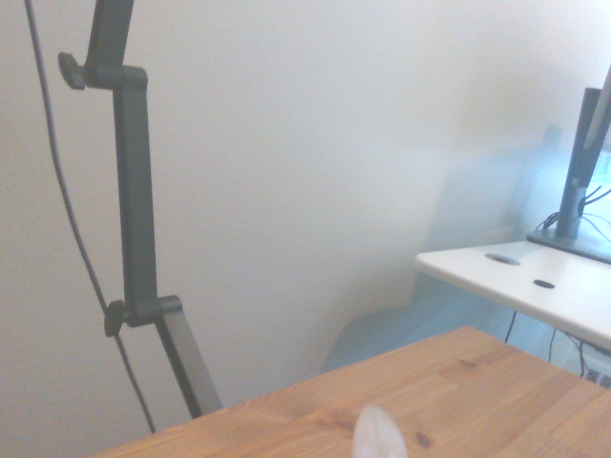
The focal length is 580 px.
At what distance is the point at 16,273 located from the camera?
668mm

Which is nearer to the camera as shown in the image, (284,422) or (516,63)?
(284,422)

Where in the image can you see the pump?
(379,437)

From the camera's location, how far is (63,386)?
2.468 feet

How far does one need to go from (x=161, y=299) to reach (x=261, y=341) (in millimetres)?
430

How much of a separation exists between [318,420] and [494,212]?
3.611ft

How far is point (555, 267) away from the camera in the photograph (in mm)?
1232

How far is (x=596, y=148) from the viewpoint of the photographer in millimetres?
1264

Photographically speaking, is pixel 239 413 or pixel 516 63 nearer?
pixel 239 413

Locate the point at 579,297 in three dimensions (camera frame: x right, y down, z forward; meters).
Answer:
(0.486, 0.108, 1.025)

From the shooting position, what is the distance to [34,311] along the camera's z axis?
0.697 m

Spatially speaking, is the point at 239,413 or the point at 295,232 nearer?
the point at 239,413

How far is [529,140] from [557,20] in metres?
0.291

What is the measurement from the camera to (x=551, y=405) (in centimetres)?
60.8

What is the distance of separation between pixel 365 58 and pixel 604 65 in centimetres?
108.9

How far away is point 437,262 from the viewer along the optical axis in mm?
1072

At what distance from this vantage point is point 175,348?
0.552 m

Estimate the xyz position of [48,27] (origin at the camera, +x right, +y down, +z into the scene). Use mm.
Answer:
(-268, -221, 615)

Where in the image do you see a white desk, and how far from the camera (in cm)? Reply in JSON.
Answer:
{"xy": [534, 285], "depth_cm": 104.5}
